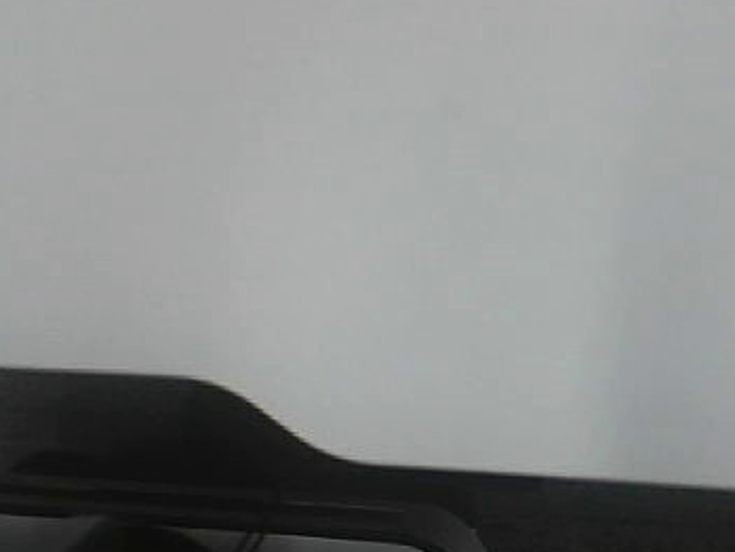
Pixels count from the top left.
The spot at (125, 268) sits 34.0 cm from the camera.
The actual distance between the spot at (605, 125) and the spot at (460, 211) is close to 5.1 cm.
The distance between the camera and the spot at (460, 211) comes out to 32.1 cm.
From the look of it, the spot at (605, 125) is 31.3 cm from the camera.
Weighing the spot at (668, 513) against the spot at (455, 420) for camera distance, the nearer is the spot at (455, 420).
The photo places the spot at (584, 260) at a depth of 31.4 cm.
